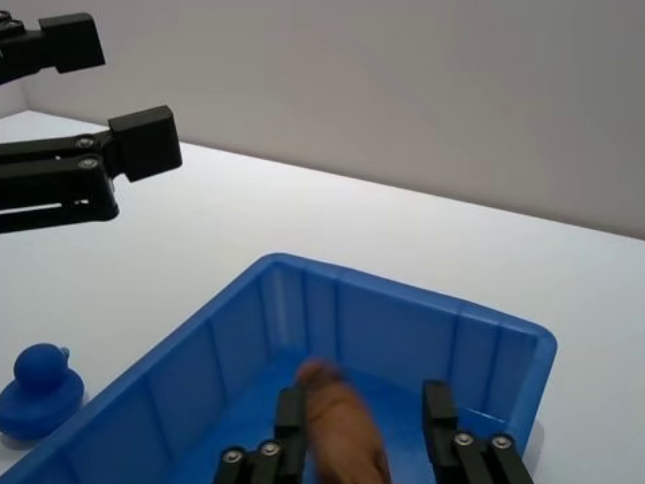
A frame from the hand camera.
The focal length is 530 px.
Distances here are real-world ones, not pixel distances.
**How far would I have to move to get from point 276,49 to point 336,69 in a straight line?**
That's roughly 73 millimeters.

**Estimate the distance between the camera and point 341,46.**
Depth: 534 millimeters.

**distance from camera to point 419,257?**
The camera is 455 millimeters from point 419,257.

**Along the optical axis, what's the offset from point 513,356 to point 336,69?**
Around 275 millimeters deeper.

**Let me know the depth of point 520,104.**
Depth: 475 millimeters.

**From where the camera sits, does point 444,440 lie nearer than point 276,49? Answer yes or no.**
Yes

